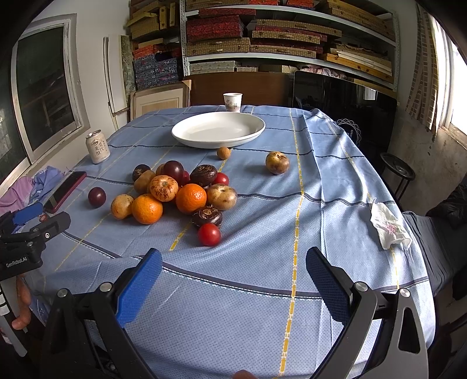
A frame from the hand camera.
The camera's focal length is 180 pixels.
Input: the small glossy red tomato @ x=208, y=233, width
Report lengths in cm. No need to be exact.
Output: Best guess: 3 cm.
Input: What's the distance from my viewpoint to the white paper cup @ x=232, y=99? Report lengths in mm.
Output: The camera is 598 mm from the white paper cup @ x=232, y=99.
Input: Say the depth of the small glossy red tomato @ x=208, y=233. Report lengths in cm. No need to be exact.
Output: Approximately 21 cm.
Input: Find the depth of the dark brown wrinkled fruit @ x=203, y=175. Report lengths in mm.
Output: It's roughly 267 mm from the lens.
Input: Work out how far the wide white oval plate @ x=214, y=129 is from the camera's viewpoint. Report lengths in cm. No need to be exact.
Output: The wide white oval plate @ x=214, y=129 sits about 51 cm away.
